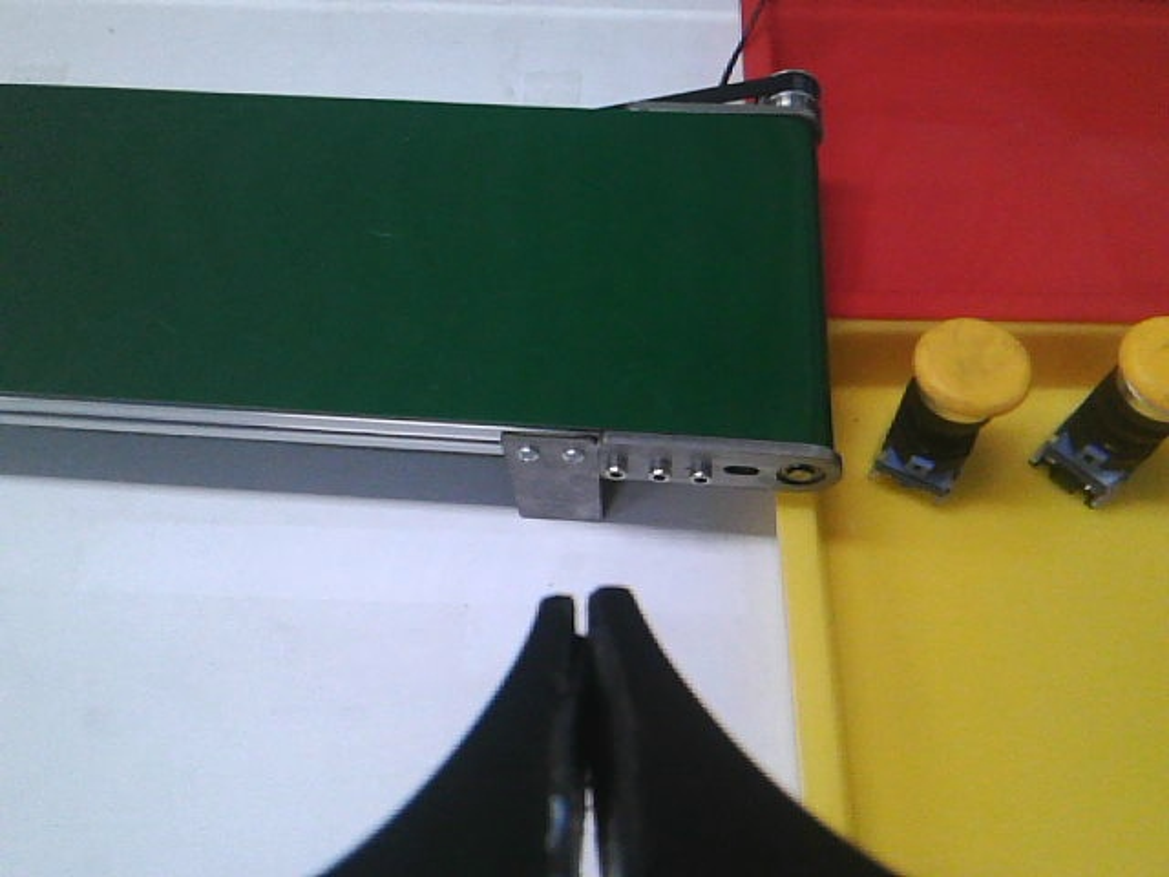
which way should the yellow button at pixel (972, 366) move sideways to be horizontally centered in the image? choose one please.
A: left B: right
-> A
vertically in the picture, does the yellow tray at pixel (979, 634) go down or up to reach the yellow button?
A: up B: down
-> A
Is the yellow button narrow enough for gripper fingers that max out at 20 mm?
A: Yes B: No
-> B
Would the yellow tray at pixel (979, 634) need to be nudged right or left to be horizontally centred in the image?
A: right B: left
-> B
